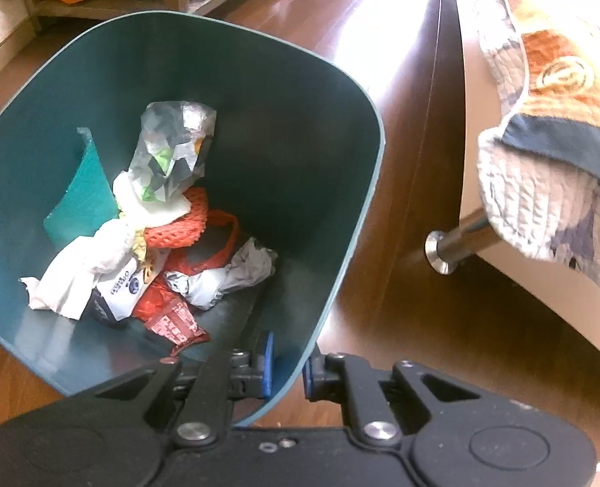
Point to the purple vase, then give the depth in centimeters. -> There isn't a purple vase in this view.
Locate a brown wooden floor with one point. -> (401, 316)
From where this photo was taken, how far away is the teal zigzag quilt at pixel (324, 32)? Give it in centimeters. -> I can't find the teal zigzag quilt in this picture.
Is the dark wooden floor at pixel (401, 188) more remote from the camera than the spot at pixel (432, 66)? (yes/no) -> No
